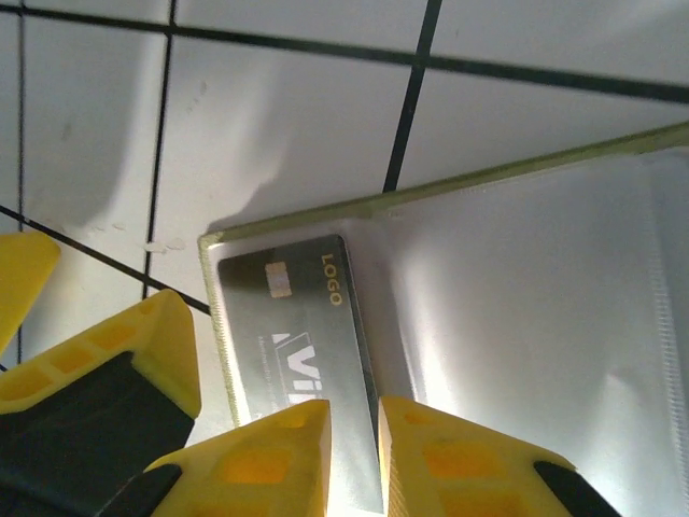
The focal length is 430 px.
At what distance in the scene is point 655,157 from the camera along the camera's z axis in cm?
9.6

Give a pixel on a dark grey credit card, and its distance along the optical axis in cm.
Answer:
(292, 324), 13.7 cm

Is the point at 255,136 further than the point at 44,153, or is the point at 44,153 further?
the point at 44,153

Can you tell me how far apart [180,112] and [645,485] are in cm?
18.6

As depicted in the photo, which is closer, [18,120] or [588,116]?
[588,116]

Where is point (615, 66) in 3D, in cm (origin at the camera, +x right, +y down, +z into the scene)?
(6.2, -4.5, 9.7)

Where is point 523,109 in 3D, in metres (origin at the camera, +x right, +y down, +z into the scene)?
(0.045, -0.039, 0.107)

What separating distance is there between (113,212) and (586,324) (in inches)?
7.34

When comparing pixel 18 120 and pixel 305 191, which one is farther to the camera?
pixel 18 120

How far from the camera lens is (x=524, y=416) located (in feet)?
0.38

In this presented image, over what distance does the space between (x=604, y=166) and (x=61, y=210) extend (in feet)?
0.74

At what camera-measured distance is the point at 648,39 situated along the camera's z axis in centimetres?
9.3

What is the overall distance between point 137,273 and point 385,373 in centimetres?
12.2

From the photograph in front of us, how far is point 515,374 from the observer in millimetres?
116

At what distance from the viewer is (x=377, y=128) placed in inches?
4.94

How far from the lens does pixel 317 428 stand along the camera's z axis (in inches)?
2.94

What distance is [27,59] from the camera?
201 millimetres

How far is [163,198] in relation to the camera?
0.564ft
